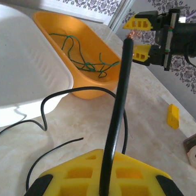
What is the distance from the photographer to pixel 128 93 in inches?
17.68

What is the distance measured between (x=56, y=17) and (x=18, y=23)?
11.0 cm

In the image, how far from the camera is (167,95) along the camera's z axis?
560mm

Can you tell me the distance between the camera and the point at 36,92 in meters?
0.297

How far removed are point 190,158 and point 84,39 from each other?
41.5cm

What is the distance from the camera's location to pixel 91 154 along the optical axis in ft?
0.275

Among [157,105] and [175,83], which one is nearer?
[157,105]

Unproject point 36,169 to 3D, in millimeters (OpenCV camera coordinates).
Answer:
(-83, 97, 216)

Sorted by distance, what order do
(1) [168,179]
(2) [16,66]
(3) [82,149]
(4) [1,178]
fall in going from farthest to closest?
(2) [16,66], (3) [82,149], (4) [1,178], (1) [168,179]

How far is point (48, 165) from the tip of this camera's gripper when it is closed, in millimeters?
164

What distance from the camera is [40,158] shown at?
0.227 m

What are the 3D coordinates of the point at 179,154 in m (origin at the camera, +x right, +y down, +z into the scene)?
(0.197, 0.136, 0.379)

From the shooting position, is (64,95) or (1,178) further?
(64,95)

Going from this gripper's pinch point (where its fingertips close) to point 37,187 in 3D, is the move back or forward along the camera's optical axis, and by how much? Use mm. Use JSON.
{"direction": "back", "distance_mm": 37}

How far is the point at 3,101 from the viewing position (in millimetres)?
257

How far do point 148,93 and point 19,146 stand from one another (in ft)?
1.309

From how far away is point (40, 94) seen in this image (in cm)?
29.8

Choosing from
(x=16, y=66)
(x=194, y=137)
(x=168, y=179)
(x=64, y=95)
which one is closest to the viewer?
(x=168, y=179)

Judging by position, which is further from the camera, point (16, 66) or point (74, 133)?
point (16, 66)

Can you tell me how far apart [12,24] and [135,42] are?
1.766ft

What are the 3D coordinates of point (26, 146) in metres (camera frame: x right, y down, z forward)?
(-0.102, 0.069, 0.231)

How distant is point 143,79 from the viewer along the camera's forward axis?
1.804ft

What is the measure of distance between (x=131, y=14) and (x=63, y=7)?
0.314 metres

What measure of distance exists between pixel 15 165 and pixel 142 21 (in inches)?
11.64

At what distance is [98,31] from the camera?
646mm

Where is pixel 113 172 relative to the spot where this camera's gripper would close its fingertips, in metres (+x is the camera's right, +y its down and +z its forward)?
(0.003, -0.004, -0.027)

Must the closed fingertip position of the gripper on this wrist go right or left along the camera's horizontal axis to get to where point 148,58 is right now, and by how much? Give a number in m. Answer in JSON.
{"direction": "right", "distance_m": 0.091}
